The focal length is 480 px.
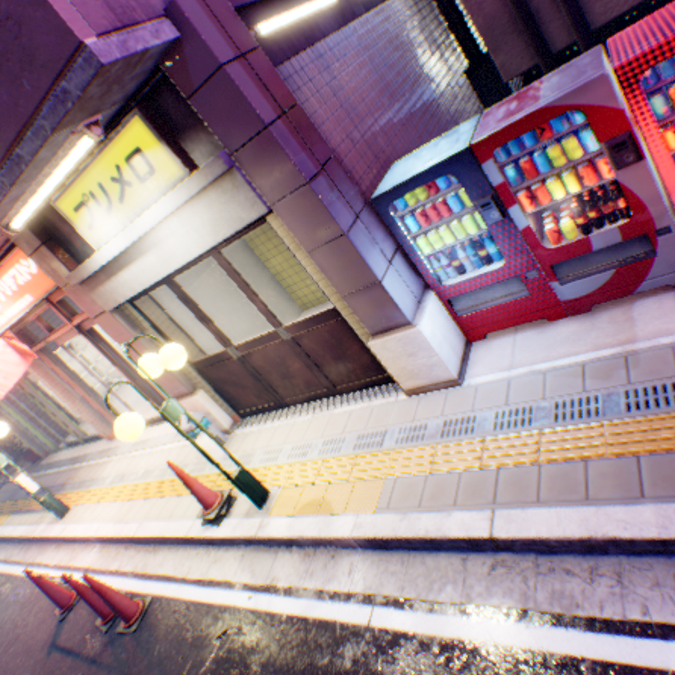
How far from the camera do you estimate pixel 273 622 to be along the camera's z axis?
4755 mm

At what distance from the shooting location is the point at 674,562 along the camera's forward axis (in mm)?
3124

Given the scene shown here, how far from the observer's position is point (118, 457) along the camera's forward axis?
10117 millimetres

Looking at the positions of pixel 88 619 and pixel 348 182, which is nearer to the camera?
pixel 348 182

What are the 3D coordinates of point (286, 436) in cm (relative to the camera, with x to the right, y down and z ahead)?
(-69, 130, 664)

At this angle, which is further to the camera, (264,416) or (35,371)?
(35,371)

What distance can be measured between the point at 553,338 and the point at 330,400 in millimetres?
2925

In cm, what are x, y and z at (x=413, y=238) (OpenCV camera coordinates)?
(82, -109, 515)

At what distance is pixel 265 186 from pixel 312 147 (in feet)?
1.90

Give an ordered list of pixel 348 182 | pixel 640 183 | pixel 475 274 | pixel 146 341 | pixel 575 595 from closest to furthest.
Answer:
pixel 575 595 → pixel 640 183 → pixel 348 182 → pixel 475 274 → pixel 146 341

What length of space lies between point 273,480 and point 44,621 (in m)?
4.42

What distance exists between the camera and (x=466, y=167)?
4.22 metres

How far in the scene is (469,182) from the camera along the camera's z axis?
431 centimetres

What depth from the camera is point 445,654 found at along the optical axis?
3.60 metres

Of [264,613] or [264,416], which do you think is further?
[264,416]

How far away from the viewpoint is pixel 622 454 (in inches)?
141

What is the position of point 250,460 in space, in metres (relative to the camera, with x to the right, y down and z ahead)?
(-1.19, 1.64, 6.76)

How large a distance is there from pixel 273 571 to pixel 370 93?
221 inches

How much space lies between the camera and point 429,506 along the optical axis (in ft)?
14.2

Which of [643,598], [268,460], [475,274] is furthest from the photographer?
[268,460]

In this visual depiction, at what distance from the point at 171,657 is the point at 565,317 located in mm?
5277

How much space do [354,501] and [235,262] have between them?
5.35m

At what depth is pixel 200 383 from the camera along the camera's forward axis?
7.42 meters
